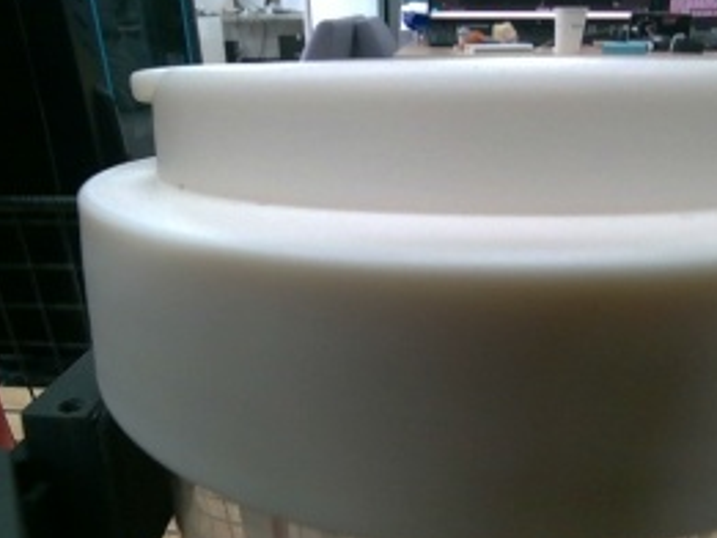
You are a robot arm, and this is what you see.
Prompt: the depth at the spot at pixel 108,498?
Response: around 7.2 centimeters

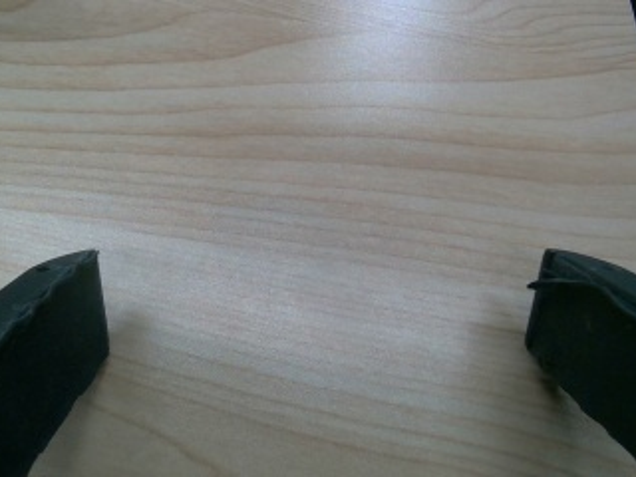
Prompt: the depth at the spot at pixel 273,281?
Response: around 10.3 centimeters

